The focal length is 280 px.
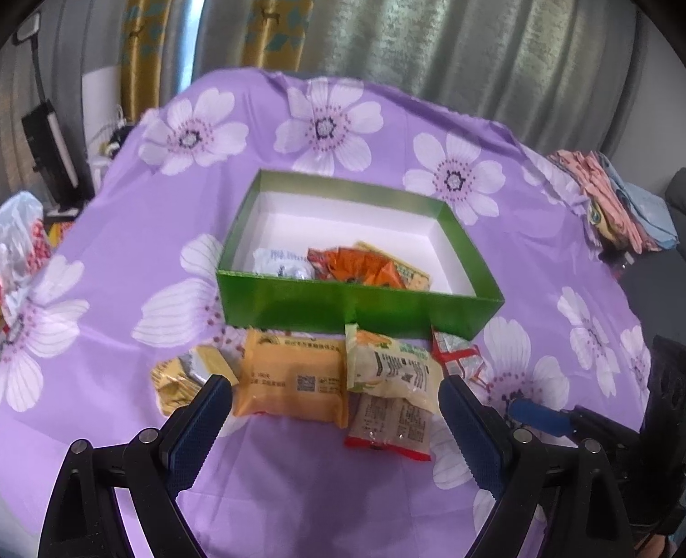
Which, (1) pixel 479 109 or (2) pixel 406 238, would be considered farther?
(1) pixel 479 109

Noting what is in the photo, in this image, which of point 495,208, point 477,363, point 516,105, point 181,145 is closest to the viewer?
point 477,363

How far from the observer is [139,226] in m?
0.301

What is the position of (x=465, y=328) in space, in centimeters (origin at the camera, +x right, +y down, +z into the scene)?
(12.9, 5.0, 27.0)

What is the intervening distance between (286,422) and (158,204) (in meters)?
0.353

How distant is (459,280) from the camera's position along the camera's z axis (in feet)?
1.083

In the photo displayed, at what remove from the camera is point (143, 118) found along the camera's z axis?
0.439 metres

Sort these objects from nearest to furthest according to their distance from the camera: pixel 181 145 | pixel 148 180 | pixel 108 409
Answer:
pixel 108 409 → pixel 148 180 → pixel 181 145

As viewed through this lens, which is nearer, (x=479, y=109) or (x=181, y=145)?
(x=181, y=145)

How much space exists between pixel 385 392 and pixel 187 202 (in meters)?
0.364

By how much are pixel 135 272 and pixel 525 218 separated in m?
0.714

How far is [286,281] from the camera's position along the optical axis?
205mm

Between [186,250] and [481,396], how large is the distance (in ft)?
1.164

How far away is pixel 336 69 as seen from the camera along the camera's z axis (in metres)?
0.741

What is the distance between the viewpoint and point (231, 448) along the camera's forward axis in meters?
0.162

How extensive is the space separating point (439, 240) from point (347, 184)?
0.154 m

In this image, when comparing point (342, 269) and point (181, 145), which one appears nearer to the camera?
point (342, 269)

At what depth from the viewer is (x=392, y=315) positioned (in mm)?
245

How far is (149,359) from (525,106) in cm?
132.2

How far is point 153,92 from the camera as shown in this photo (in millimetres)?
685

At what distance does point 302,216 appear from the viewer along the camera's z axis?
0.385 metres

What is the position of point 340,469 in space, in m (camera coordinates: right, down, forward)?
(-0.001, 0.137, 0.168)

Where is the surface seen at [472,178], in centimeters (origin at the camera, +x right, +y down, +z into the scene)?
(28.6, -22.7, 54.5)
